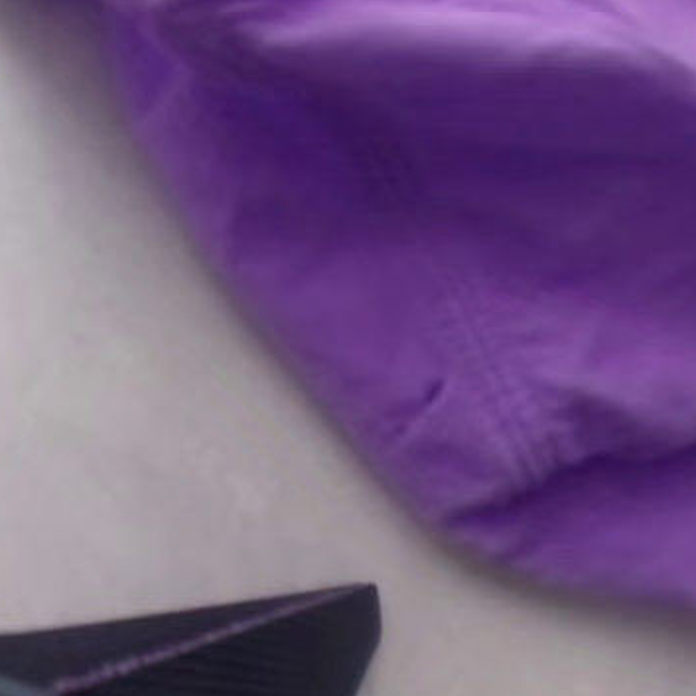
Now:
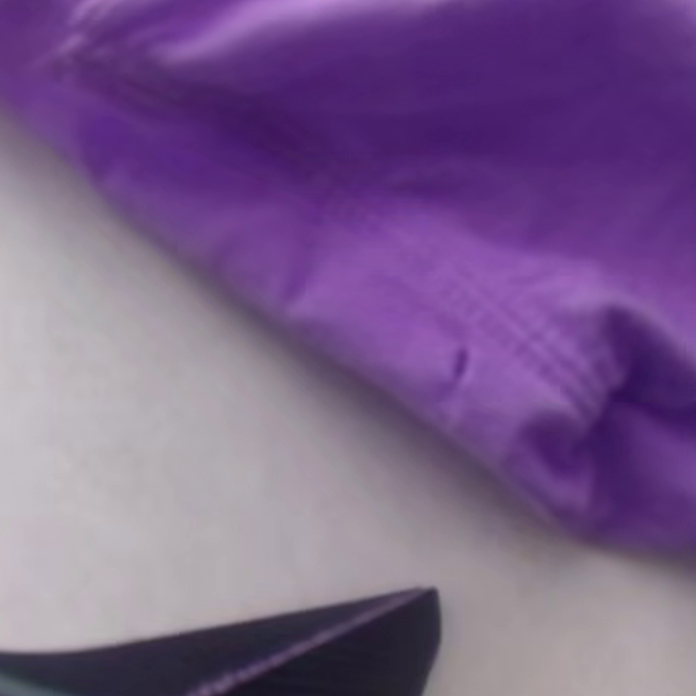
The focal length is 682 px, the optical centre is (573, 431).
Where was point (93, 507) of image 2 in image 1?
[68, 509]
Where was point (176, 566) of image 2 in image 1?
[147, 575]
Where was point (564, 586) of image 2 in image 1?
[505, 615]
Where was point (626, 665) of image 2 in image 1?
[552, 690]
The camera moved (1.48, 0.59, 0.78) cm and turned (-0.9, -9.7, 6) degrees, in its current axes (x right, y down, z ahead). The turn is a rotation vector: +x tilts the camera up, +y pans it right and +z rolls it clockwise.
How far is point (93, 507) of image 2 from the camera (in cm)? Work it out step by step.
Same point in image 1: (68, 509)
Lens distortion: too large to triangulate
Depth by eye ≈ 8.8 cm
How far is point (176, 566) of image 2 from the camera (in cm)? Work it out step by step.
Same point in image 1: (147, 575)
Lens distortion: too large to triangulate
Depth by eye ≈ 9.4 cm
